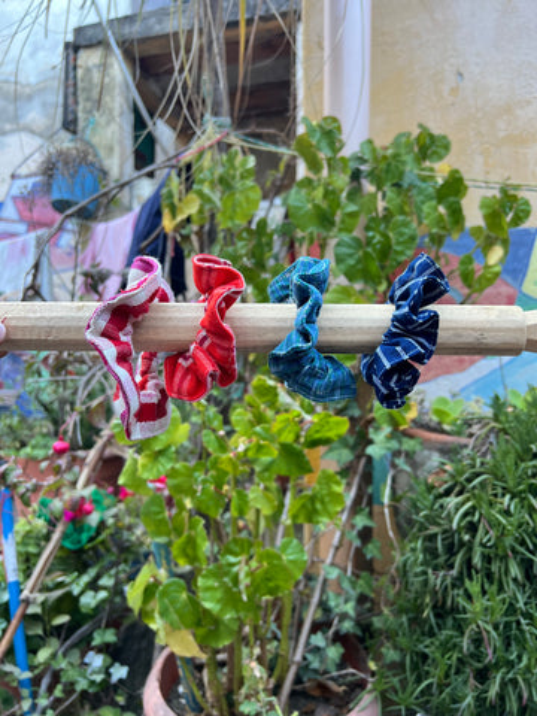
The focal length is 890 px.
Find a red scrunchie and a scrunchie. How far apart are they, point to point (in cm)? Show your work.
Red scrunchie: at (209, 334), depth ≈ 60.1 cm
Scrunchie: at (120, 351), depth ≈ 58.4 cm
Difference in the image plane ≈ 5.9 cm
Depth difference = 60.1 − 58.4 = 1.7 cm
Total distance = √(difference in the image plane² + depth difference²) = √(5.9² + 1.7²) = 6.1 cm
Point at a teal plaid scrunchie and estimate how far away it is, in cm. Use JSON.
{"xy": [306, 336], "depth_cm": 59.9}
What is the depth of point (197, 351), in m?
0.607
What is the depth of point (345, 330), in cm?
61.3
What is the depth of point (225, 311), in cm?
60.7
